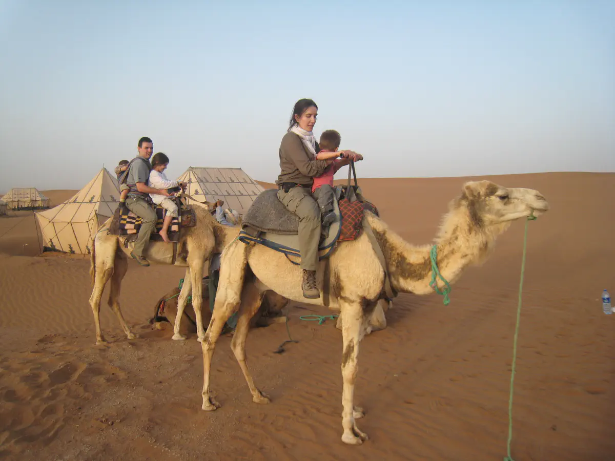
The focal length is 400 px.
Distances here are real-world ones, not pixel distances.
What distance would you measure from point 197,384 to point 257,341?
5.71 feet

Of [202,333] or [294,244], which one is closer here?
[294,244]

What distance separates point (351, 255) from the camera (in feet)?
12.2

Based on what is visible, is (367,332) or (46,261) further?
(46,261)

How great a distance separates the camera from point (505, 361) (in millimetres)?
5637

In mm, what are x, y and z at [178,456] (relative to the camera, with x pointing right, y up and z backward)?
(-1196, -2095, -3738)

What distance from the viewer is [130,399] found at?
4742 mm

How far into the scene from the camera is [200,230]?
7391 mm

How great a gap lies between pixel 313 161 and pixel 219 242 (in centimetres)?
426

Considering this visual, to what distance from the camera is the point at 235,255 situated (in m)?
4.53

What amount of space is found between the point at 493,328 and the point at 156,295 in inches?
345

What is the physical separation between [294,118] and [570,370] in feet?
15.3

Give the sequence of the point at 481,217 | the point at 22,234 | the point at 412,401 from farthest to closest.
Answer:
the point at 22,234
the point at 412,401
the point at 481,217

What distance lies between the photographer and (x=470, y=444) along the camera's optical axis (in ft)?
12.2

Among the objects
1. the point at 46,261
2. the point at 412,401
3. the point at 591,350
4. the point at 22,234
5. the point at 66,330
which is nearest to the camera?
the point at 412,401

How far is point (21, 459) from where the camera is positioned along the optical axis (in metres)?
3.60

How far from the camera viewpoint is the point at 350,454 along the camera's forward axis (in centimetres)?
368

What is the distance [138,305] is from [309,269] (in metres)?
8.37

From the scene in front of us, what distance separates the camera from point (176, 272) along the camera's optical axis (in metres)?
14.8

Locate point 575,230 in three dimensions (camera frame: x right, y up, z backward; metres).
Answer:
(11.56, -0.01, -17.36)

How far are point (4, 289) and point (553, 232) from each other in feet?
67.4

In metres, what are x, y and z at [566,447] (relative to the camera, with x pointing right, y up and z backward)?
(2.31, -1.94, -3.59)

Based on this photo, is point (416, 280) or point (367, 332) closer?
point (416, 280)
